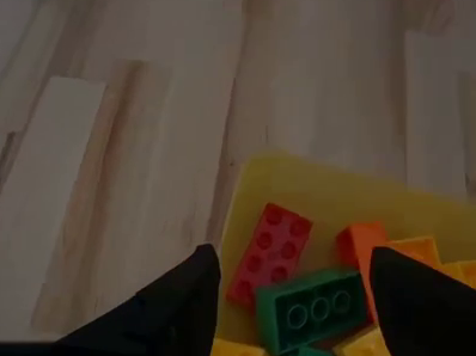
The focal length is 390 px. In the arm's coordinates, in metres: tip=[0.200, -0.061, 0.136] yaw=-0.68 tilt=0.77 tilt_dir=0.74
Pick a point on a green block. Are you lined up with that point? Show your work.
Green block: pixel (310, 308)
Spot straight below the gripper: (255, 314)
Gap right in the image ~ 0.030 m
Gap up in the image ~ 0.003 m
Image right, in the arm's axes = (cos(yaw), sin(yaw)) = (cos(-0.68), sin(-0.68)) = (0.778, -0.629)
Image up, in the arm's axes = (-sin(yaw), cos(yaw)) = (0.629, 0.778)
Move = gap right * image right + gap up * image up = 0.030 * (0.778, -0.629) + 0.003 * (0.629, 0.778) = (0.025, -0.017) m
Goal = tip + move = (0.200, -0.061) + (0.025, -0.017) = (0.225, -0.078) m
Distance to move = sqrt(0.025**2 + (-0.017)**2) = 0.030 m
Lined up (within 0.02 m)? 0.030 >= 0.02, so no
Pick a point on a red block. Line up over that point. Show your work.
Red block: pixel (267, 268)
Spot straight below the gripper: (255, 314)
Gap right in the image ~ 0.008 m
Gap up in the image ~ 0.028 m
Image right, in the arm's axes = (cos(yaw), sin(yaw)) = (cos(-0.68), sin(-0.68)) = (0.778, -0.629)
Image up, in the arm's axes = (-sin(yaw), cos(yaw)) = (0.629, 0.778)
Move = gap right * image right + gap up * image up = 0.008 * (0.778, -0.629) + 0.028 * (0.629, 0.778) = (0.024, 0.017) m
Goal = tip + move = (0.200, -0.061) + (0.024, 0.017) = (0.224, -0.044) m
Distance to move = sqrt(0.024**2 + 0.017**2) = 0.029 m
Lined up before the move (within 0.02 m)? 0.029 >= 0.02, so no
